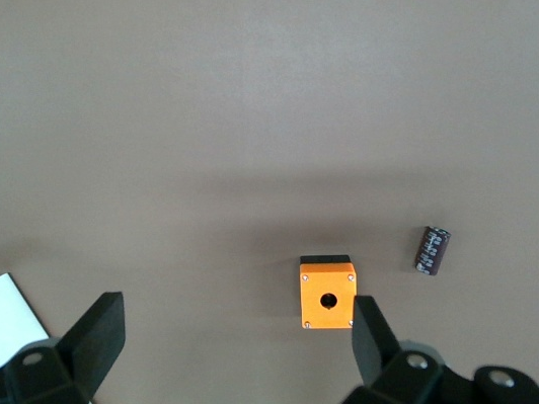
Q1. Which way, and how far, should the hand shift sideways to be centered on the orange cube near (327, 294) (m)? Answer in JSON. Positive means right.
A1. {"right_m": 0.095}

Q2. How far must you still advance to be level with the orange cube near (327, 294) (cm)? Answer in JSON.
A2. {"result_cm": 34.7}

